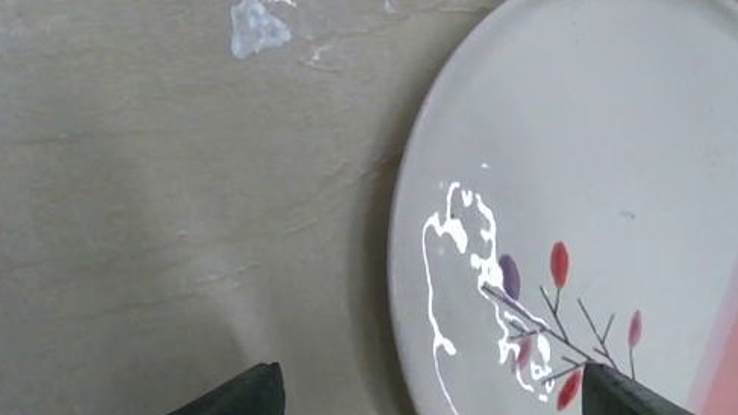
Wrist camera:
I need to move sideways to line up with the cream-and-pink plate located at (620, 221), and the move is 7 cm to the right.
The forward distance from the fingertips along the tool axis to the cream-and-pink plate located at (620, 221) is 9 cm.
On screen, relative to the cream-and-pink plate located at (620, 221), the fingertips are lower.
